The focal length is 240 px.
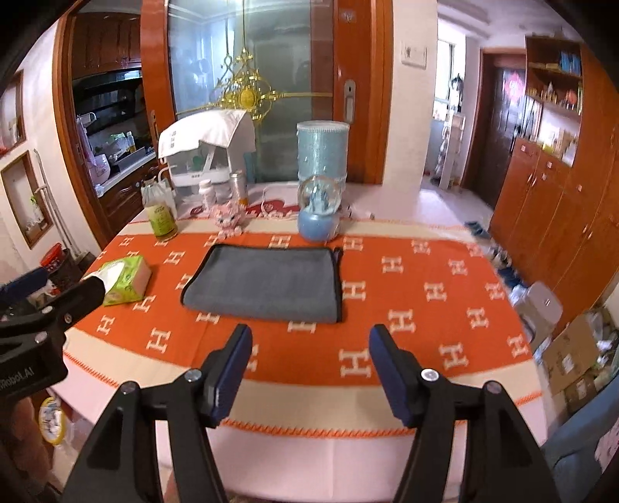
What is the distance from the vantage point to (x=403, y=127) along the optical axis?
67.1 cm

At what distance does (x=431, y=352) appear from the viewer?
0.340 m

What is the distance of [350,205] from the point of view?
0.699 meters

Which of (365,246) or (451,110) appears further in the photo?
(451,110)

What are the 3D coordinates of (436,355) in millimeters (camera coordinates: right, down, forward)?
(210, 148, 335)

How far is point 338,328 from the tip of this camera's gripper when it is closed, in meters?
0.270

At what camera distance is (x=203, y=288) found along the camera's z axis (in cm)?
42.4

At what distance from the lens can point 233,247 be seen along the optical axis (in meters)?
0.531

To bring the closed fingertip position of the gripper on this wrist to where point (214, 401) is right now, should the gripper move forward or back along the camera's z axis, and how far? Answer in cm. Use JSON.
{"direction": "back", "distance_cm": 5.8}

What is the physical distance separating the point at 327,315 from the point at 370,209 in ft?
1.363

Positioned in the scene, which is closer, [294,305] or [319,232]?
[294,305]

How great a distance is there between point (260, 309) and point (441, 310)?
33.8 cm

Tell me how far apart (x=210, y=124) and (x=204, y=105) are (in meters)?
0.222

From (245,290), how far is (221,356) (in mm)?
349

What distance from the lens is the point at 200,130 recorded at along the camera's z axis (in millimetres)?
569

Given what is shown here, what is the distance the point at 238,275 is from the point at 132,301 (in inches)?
10.47

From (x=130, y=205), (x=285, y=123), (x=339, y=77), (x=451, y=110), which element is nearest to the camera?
(x=339, y=77)

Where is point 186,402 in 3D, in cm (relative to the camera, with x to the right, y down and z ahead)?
(-4.4, 4.8, 6.5)

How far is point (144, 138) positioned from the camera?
152.9 cm

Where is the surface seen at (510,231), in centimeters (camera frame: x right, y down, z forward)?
(177.6, -30.5, 152.7)

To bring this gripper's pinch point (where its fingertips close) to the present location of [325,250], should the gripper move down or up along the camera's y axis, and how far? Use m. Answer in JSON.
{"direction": "up", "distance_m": 0.071}

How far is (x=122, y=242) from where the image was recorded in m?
0.594

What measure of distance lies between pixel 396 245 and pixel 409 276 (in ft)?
0.352

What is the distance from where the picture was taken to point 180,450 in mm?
46

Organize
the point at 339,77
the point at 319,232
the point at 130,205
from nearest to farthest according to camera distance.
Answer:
the point at 319,232
the point at 339,77
the point at 130,205

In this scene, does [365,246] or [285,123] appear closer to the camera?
[365,246]

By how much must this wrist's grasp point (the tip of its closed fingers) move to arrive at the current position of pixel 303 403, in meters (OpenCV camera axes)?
(-0.011, 0.156, 0.163)
